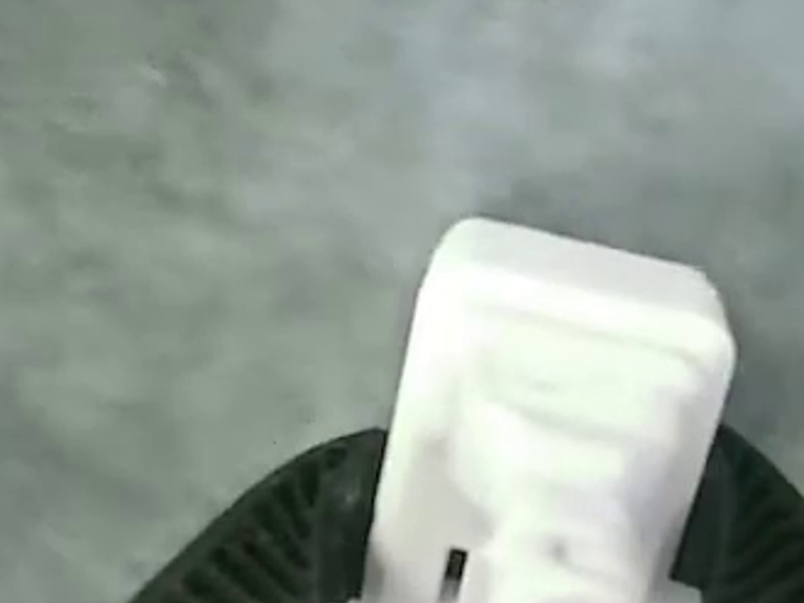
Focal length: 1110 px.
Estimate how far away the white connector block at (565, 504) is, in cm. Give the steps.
Actual size: about 3.0 cm
Endpoints: (383, 461), (680, 532)
Size in pixels = sqrt((680 - 383)^2 + (532 - 461)^2) = 305 px
Distance from the camera = focal length * actual size / size in pixels = 1110 * 3.0 / 305 = 10.9 cm
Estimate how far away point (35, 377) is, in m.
0.136
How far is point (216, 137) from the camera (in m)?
0.125
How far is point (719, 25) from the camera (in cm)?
11.8
